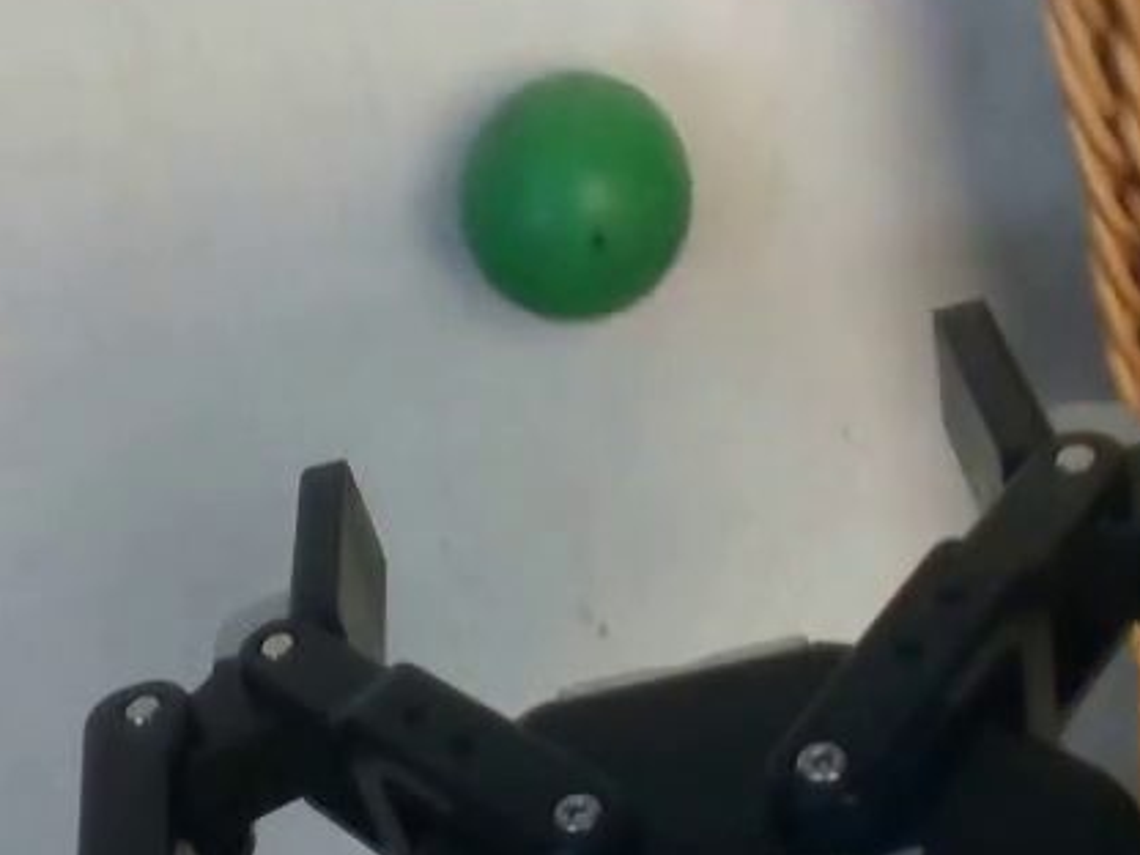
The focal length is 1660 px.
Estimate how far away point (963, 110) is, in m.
0.319
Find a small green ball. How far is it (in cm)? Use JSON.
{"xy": [579, 193], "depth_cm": 29.4}
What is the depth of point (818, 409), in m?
0.356
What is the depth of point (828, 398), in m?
0.355
